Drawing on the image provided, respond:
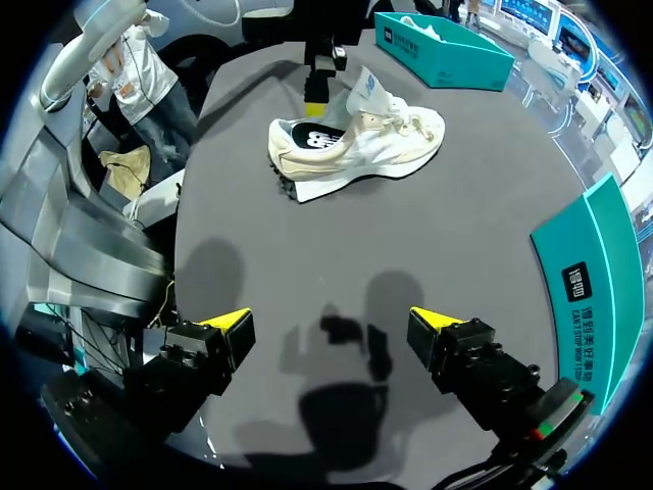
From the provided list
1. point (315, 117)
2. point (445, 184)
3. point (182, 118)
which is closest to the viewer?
point (315, 117)

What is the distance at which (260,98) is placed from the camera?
1.505 feet

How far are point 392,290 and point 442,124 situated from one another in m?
0.277

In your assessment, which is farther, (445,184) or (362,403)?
(445,184)

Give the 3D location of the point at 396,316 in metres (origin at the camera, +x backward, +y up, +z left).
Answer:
(-0.248, -0.102, -0.082)

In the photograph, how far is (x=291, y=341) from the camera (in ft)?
0.826

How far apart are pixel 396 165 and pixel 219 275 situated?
314 mm

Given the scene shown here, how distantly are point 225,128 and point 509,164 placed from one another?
2.076 feet

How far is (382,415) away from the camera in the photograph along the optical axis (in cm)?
19.8

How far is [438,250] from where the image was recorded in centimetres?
27.0

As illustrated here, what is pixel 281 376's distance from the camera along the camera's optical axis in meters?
0.235

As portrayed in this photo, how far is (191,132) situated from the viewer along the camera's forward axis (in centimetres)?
101.5

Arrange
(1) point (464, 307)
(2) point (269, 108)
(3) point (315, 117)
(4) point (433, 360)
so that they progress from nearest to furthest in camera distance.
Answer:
(4) point (433, 360)
(1) point (464, 307)
(3) point (315, 117)
(2) point (269, 108)

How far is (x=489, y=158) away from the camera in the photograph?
31.2 cm

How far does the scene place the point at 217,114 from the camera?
466mm

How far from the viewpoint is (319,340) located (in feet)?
0.816

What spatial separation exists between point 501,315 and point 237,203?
1.483 ft

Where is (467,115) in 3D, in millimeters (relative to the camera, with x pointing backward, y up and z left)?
(-359, 268, -307)

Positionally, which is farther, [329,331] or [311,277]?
[311,277]

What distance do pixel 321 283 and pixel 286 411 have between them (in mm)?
192

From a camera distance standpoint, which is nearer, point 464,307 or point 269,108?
point 464,307

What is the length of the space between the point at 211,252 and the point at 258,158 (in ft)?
0.625

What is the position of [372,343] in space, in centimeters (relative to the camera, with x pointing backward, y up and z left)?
(-23.9, -13.3, -5.2)
